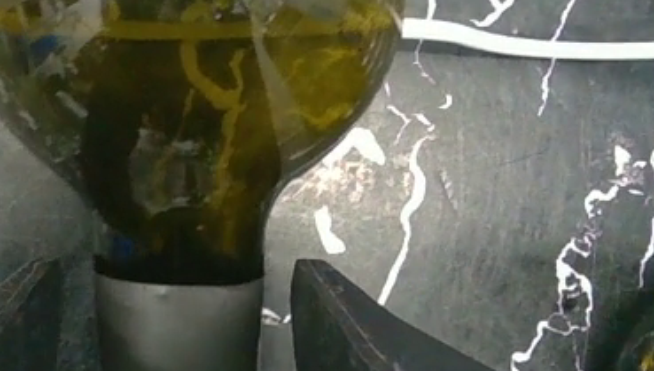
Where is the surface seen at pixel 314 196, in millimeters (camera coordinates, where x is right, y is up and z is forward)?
(-4, -2, 180)

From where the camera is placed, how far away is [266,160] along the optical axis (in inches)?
4.62

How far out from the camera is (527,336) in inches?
7.67

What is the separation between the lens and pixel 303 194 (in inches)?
7.08

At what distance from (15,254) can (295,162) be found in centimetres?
7.9

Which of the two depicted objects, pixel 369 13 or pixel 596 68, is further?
pixel 596 68

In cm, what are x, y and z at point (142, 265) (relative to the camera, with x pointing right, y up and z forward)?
(-3.0, -1.3, 12.0)

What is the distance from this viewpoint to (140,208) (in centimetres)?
11.5

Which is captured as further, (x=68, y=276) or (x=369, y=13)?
(x=68, y=276)

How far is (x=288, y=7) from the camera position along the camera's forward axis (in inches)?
4.12

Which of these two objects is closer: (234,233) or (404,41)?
(234,233)

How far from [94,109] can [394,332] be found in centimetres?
5.1

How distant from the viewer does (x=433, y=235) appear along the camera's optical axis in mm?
188

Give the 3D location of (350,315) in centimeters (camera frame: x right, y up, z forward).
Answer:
(0.3, -1.8, 11.2)

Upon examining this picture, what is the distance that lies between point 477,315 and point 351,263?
0.108 feet

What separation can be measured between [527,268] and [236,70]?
4.42 inches

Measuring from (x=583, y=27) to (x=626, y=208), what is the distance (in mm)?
44

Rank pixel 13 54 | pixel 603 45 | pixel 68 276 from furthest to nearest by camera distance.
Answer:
pixel 603 45 > pixel 68 276 > pixel 13 54

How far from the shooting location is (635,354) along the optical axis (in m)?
0.188

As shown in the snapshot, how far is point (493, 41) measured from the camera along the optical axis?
188 mm

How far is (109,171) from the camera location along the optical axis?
112 mm

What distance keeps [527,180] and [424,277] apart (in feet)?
0.111

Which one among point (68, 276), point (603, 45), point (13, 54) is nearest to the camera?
point (13, 54)
